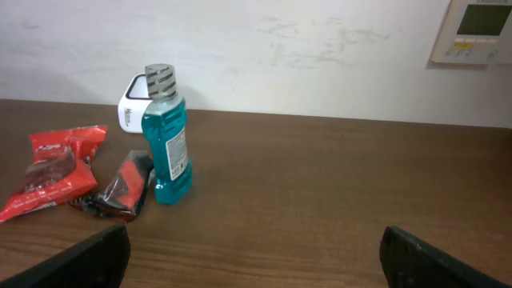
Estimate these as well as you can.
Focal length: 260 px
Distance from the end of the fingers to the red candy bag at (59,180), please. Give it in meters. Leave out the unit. 0.334
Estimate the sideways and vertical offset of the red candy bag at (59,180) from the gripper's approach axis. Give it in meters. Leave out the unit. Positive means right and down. -0.245, 0.106
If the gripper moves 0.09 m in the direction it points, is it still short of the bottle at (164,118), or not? yes
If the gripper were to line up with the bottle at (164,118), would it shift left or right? left
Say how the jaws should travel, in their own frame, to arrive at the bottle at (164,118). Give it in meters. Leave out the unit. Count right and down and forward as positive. -0.100, 0.023, 0.200
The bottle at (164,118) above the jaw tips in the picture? yes
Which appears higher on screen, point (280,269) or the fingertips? the fingertips
